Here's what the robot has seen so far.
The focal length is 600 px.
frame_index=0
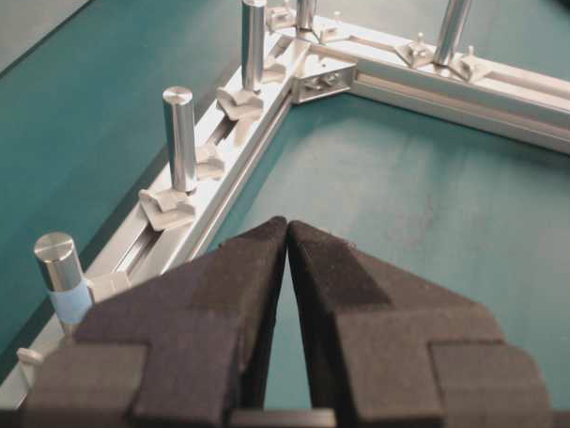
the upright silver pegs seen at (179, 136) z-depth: 24.7 cm
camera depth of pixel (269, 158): 33.6 cm
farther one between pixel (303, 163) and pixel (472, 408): pixel (303, 163)
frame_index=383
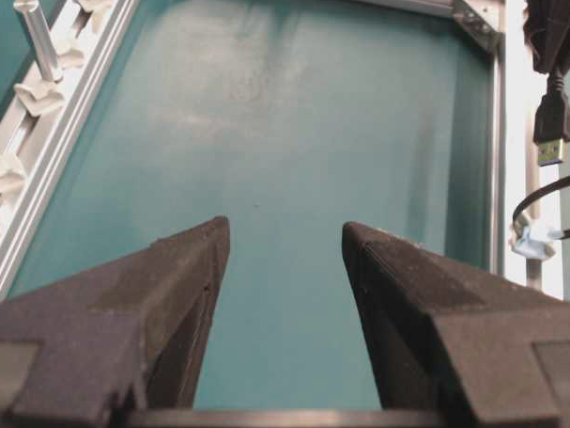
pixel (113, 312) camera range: 7.7 cm
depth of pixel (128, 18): 38.7 cm
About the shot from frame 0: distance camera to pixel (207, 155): 28.4 cm
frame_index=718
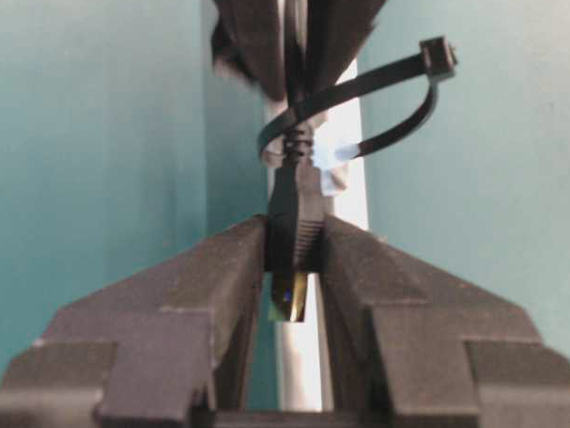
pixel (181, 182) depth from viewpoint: 21.3 cm
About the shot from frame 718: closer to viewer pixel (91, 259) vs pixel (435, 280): pixel (435, 280)
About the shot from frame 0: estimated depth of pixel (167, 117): 24.0 cm
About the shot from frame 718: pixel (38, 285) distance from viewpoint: 20.3 cm
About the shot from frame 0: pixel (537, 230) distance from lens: 31.5 cm
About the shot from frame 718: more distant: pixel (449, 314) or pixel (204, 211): pixel (204, 211)
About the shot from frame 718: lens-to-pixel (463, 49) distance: 22.8 cm
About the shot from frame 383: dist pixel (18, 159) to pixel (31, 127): 2.8 cm
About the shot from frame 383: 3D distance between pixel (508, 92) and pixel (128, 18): 24.6 cm
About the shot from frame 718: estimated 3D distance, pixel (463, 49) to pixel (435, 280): 16.1 cm
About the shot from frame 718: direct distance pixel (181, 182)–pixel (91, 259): 4.1 cm
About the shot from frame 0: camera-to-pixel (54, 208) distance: 30.1 cm
